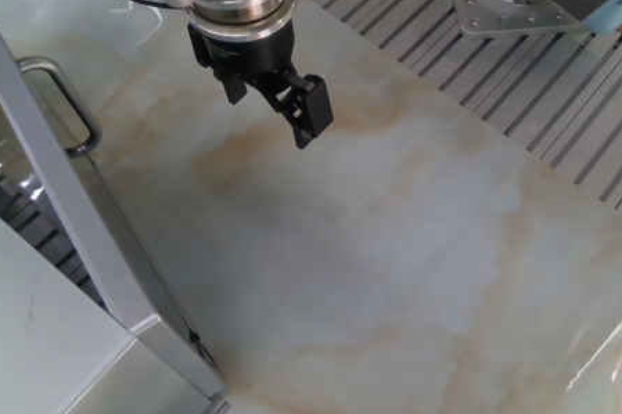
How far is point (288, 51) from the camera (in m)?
0.541
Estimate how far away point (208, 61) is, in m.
0.618
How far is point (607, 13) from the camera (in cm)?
86.5
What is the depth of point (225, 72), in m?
0.594
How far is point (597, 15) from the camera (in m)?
0.877
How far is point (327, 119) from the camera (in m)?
0.587
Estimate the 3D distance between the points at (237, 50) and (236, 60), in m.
0.012
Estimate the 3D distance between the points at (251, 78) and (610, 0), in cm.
53.3
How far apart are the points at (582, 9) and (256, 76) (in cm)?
52.9
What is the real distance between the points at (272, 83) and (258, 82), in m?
0.012
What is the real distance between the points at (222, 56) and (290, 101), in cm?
8.2
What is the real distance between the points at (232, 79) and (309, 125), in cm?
11.7
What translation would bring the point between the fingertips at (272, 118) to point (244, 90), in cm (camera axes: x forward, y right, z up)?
1.2, -3.1, 3.0
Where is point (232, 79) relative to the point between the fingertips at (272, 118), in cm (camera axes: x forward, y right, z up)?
-1.6, -3.7, 3.7
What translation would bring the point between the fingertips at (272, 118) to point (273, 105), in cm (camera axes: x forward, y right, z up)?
-7.2, 1.5, 0.4
